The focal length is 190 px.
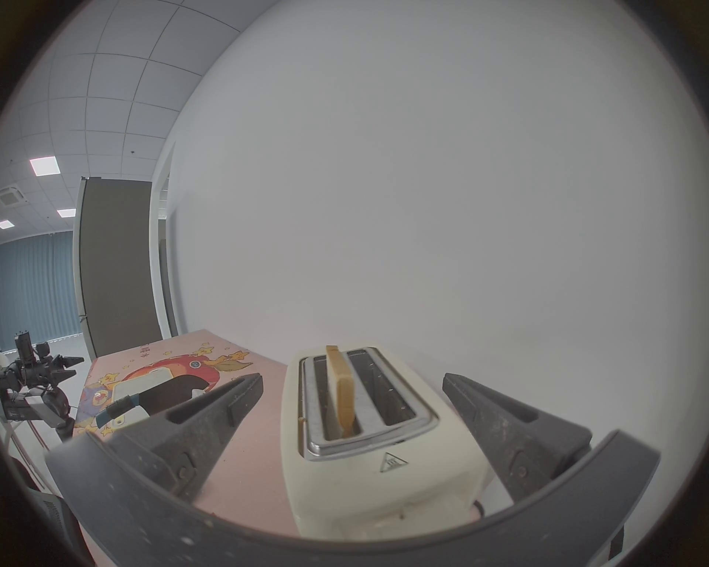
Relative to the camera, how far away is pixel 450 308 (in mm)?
283

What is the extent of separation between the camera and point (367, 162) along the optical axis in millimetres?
325

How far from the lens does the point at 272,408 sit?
0.325 m

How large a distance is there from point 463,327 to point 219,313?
0.855 meters

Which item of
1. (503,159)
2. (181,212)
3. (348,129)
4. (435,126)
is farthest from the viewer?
(181,212)

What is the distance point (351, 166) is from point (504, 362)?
0.446 metres

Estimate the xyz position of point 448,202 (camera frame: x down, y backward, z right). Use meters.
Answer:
(-0.127, -0.268, 0.149)

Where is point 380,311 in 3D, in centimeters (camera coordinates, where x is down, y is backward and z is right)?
(5.0, -34.6, 4.8)

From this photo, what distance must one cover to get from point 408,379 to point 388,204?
0.273 meters

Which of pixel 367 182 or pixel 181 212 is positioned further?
pixel 181 212

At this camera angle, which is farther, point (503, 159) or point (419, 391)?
point (503, 159)

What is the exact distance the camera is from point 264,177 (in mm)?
468

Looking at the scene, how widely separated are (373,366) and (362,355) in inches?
1.08

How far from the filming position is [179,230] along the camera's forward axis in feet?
3.130

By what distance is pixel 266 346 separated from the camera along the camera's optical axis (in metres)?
0.542

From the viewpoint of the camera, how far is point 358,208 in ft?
1.137

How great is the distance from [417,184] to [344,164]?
0.518 feet

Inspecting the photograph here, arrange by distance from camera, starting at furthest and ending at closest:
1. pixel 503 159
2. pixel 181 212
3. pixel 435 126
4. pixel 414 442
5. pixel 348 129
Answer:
pixel 181 212 > pixel 348 129 > pixel 435 126 > pixel 503 159 > pixel 414 442

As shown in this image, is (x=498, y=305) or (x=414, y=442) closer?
(x=414, y=442)

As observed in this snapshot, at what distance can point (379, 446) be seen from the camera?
9.7cm

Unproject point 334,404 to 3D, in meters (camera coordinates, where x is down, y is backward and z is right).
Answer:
(0.092, -0.132, -0.015)

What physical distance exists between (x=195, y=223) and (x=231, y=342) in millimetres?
631

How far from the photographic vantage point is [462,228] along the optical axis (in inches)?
10.34
